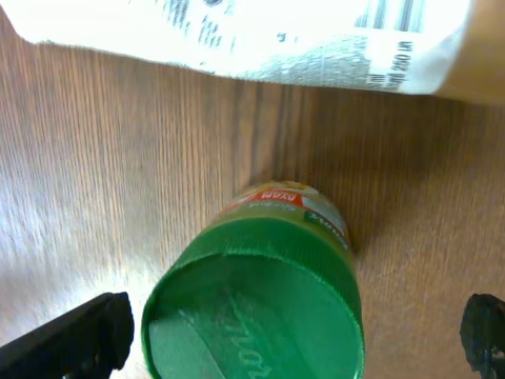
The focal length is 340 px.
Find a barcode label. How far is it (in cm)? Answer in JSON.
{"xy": [394, 15], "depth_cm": 10.7}
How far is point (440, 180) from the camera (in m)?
0.163
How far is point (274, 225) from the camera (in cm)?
10.8
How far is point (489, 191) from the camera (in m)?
0.162
